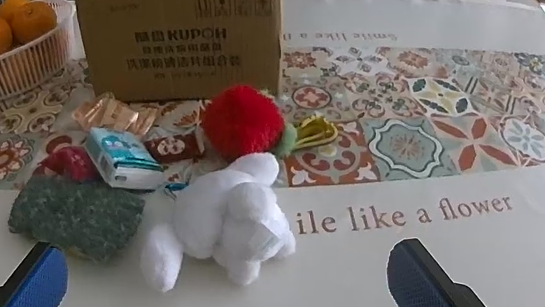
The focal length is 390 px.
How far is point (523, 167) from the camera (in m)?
0.351
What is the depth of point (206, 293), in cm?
27.8
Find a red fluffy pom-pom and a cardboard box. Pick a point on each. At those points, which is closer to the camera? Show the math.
Red fluffy pom-pom: pixel (243, 121), depth ≈ 35.6 cm
Cardboard box: pixel (169, 26), depth ≈ 41.5 cm
Compare the depths: 35.6 < 41.5
Answer: red fluffy pom-pom
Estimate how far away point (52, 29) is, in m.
0.516
